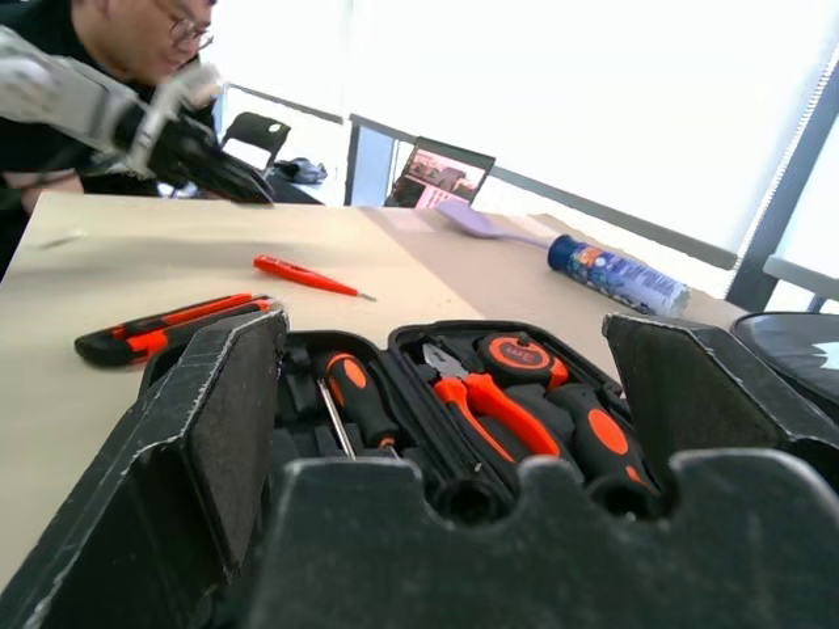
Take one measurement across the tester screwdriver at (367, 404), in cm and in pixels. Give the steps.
Real size ≈ 2.3 cm
Opposite edges: (345, 417), (380, 398)
Size in the image = sqrt((380 - 345)^2 + (417 - 398)^2) = 40 px
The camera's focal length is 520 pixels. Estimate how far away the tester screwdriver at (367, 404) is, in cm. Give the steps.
Distance from the camera = focal length * real size / size in the image = 520 * 2.3 / 40 = 29.9 cm
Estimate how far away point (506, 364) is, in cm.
35.9
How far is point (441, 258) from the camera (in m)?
0.64
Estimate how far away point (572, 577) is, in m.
0.04
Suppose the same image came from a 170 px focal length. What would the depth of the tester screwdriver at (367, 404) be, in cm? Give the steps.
Distance from the camera = focal length * real size / size in the image = 170 * 2.3 / 40 = 9.8 cm
